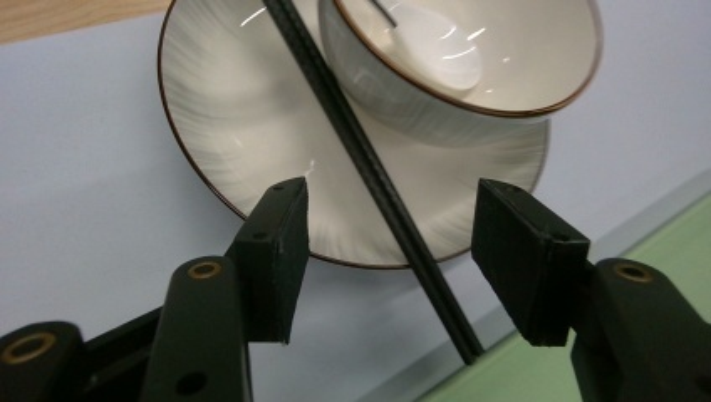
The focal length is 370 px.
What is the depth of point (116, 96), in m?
0.17
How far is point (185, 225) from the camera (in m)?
0.16
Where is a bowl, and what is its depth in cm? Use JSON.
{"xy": [534, 39], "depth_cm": 16.6}
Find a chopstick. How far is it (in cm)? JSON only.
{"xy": [428, 280], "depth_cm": 13.7}
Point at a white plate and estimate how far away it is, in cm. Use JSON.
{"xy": [255, 136], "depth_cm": 16.7}
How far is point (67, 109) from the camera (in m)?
0.16
